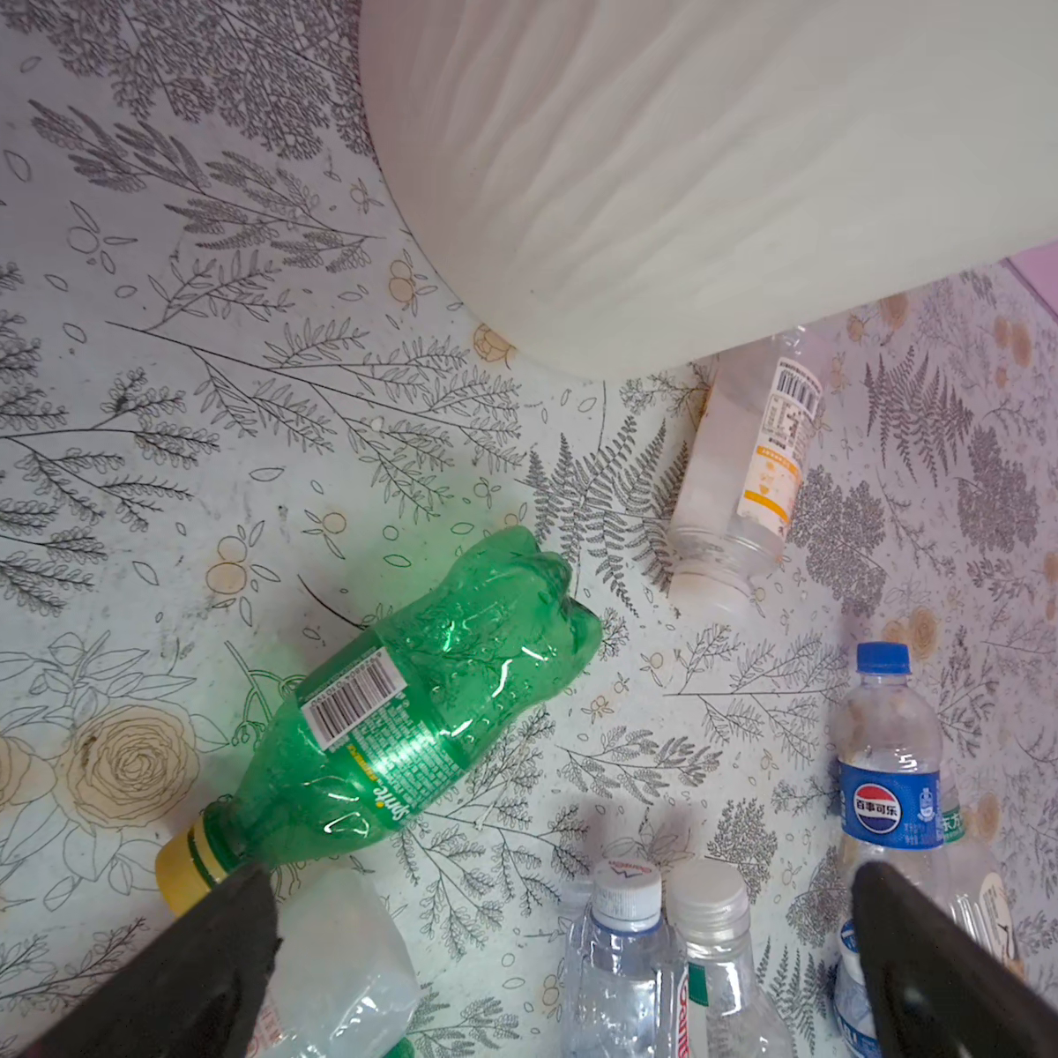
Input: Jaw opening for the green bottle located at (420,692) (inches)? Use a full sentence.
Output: The width across the green bottle located at (420,692) works out to 2.2 inches.
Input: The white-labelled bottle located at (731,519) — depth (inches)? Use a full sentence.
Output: The distance between the lens and the white-labelled bottle located at (731,519) is 11.3 inches.
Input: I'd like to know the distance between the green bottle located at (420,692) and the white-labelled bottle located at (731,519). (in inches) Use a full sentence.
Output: The green bottle located at (420,692) and the white-labelled bottle located at (731,519) are 6.6 inches apart.
